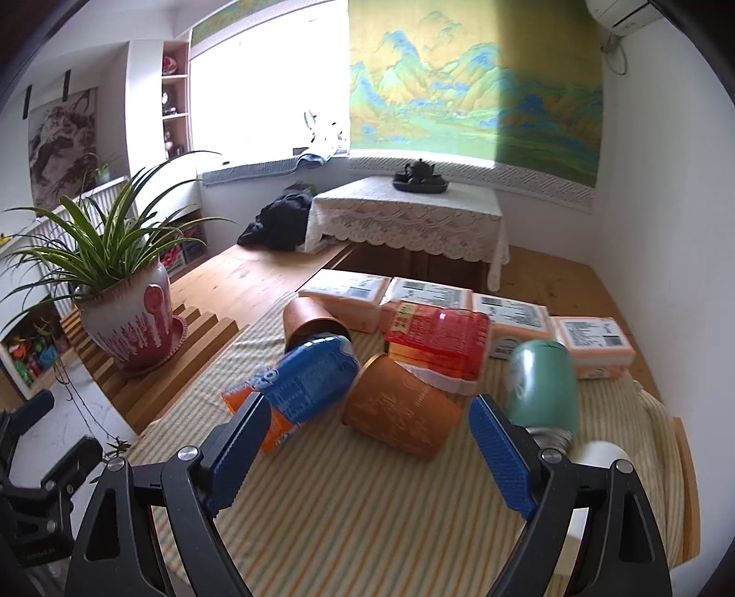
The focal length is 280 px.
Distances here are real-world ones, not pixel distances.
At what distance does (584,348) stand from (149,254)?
0.56 m

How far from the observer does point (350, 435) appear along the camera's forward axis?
251 mm

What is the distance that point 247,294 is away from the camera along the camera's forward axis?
1058mm

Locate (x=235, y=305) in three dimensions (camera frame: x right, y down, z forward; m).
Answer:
(-0.503, -0.050, 0.991)

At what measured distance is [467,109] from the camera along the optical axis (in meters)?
1.14

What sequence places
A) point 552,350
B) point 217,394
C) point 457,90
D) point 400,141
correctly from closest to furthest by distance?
point 552,350, point 217,394, point 457,90, point 400,141

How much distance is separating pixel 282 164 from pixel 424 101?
40.06 inches

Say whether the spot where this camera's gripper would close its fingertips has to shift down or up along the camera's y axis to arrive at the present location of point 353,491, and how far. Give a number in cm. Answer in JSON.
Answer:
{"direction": "down", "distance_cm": 10.8}

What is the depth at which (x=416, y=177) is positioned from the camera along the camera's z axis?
1079 mm

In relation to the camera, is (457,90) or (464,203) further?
(457,90)

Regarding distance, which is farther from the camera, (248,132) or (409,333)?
(248,132)

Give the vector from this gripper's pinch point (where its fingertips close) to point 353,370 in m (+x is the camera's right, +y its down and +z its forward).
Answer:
(-0.015, 0.012, 0.132)

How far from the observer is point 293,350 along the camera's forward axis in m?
0.26

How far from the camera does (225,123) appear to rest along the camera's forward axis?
219.0 centimetres

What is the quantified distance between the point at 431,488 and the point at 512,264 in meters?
1.34

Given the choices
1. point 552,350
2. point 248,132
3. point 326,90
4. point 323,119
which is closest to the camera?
point 552,350

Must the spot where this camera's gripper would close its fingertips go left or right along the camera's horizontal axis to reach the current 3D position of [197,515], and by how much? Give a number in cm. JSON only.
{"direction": "left", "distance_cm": 4.0}

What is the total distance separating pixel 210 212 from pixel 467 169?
2144mm

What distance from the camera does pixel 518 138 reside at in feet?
3.71

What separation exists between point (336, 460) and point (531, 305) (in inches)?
12.26

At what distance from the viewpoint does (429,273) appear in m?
1.33

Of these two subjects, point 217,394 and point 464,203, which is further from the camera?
point 464,203

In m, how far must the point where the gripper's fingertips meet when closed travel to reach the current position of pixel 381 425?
0.10

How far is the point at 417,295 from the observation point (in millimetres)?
366

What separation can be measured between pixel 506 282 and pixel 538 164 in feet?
2.45

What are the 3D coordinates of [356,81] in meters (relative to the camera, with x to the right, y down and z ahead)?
(-0.068, -1.386, 1.225)

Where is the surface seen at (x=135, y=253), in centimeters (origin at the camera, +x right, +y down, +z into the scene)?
(-33.4, -9.3, 29.7)
